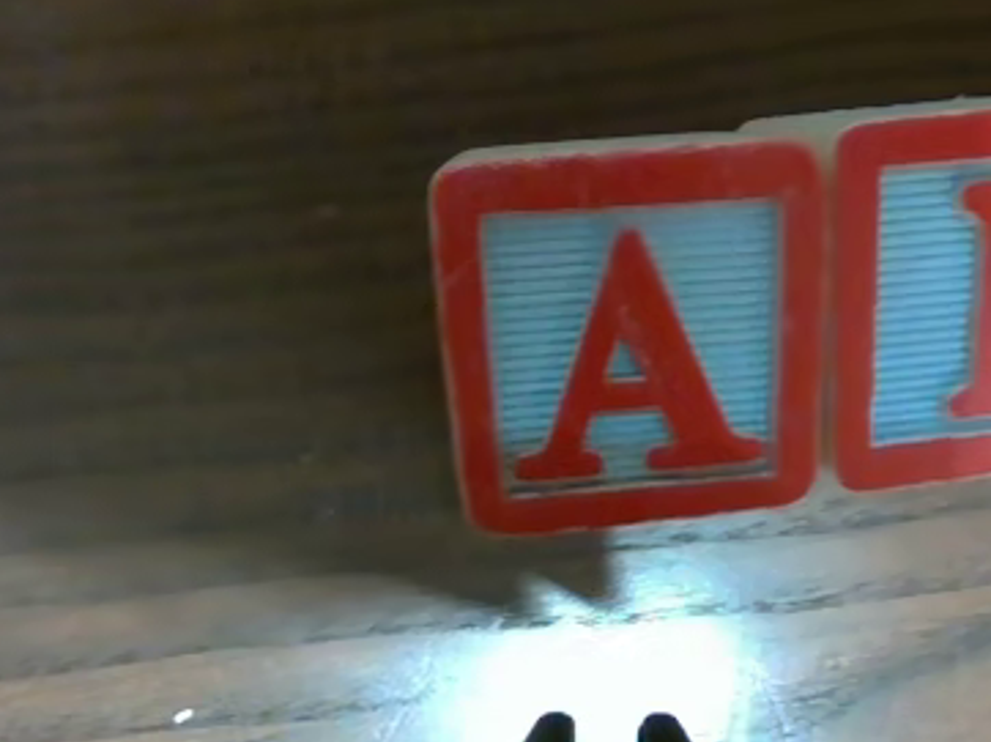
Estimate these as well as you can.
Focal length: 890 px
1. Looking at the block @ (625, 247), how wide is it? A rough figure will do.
29 millimetres
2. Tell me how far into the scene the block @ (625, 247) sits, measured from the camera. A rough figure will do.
67 millimetres
